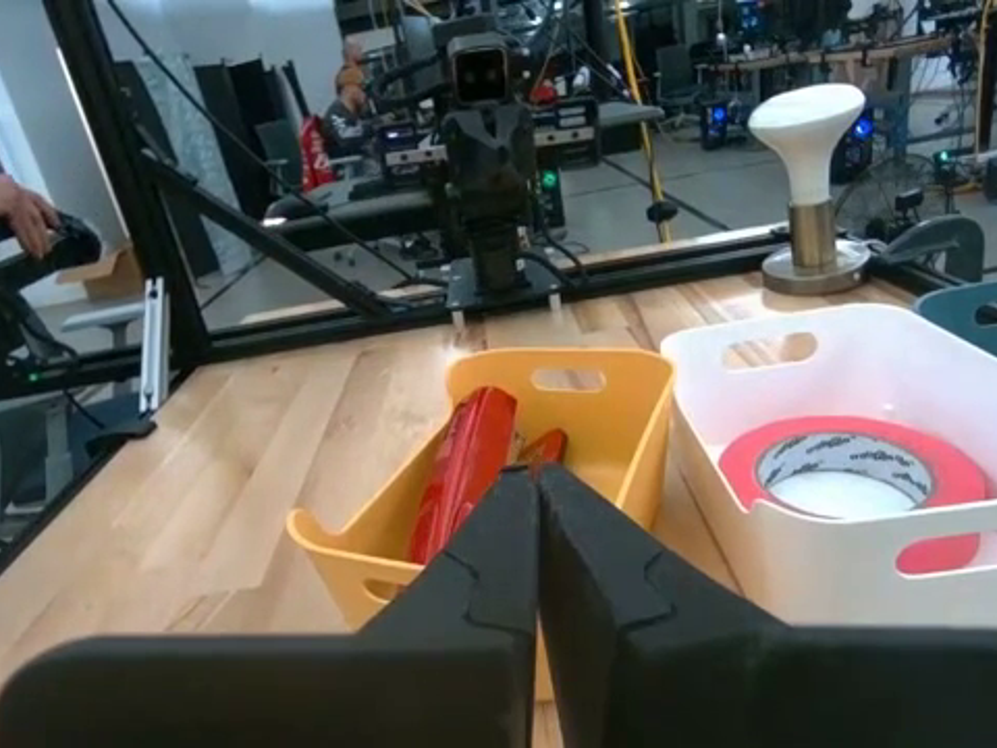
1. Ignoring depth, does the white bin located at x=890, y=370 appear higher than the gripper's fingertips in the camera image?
yes
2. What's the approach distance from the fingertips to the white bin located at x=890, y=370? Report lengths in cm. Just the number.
26.6
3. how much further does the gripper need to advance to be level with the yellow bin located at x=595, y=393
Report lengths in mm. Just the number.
283
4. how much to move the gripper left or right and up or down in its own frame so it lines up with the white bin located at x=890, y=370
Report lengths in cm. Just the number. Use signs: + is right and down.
[22.8, 7.5]
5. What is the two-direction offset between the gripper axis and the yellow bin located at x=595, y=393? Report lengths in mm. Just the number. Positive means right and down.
[63, 96]
